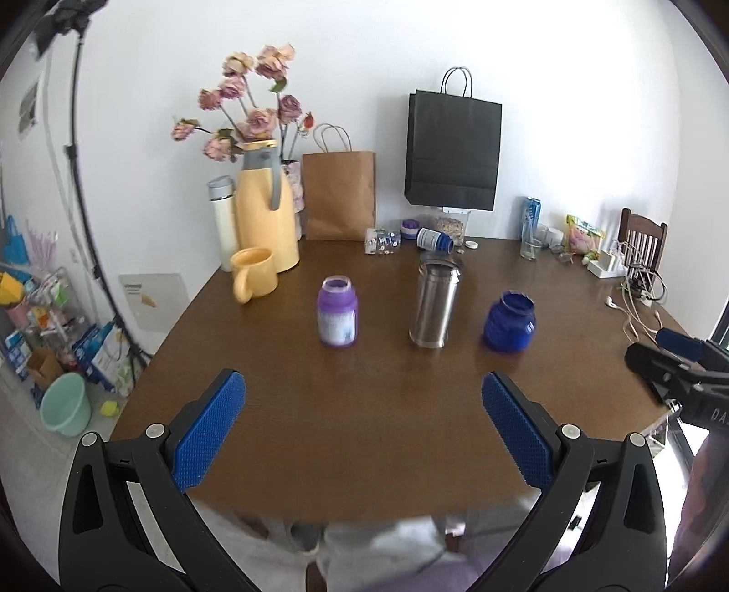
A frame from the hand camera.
pixel (349, 392) or pixel (501, 181) farther away	pixel (501, 181)
pixel (401, 437) distance from pixel (501, 181)	837 millimeters
closest between pixel (161, 264) and pixel (401, 437)	pixel (401, 437)
pixel (425, 349) to pixel (429, 312) straight line	72 millimeters
pixel (592, 235) or pixel (429, 312) farther away	pixel (592, 235)
